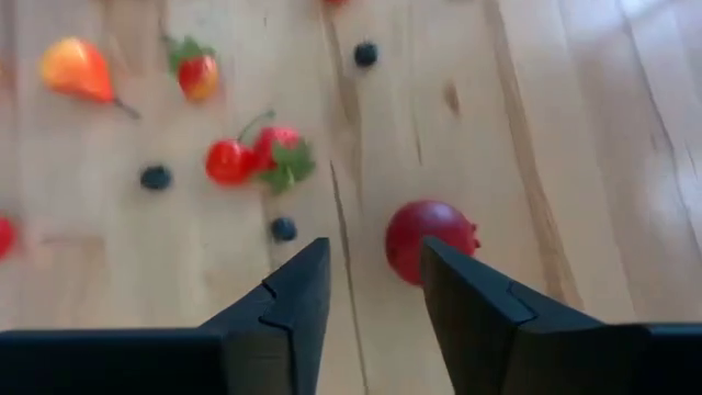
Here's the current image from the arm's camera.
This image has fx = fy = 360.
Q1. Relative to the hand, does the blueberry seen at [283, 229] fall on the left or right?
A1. Left

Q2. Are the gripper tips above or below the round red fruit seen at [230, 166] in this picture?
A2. Below

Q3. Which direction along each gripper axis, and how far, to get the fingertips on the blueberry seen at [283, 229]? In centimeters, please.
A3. Left by 4.6 centimeters, then down by 3.2 centimeters, then forward by 8.6 centimeters

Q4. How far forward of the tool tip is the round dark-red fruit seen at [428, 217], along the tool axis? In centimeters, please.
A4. 7.1 centimeters

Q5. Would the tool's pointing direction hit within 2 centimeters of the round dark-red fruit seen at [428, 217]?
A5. No

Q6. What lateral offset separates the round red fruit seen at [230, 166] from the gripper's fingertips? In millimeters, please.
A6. Left by 74 millimeters

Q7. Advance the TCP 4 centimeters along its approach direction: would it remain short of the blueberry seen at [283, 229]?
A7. Yes

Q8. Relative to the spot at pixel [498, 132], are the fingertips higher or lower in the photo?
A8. Lower

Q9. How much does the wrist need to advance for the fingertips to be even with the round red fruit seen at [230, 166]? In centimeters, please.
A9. 9.2 centimeters

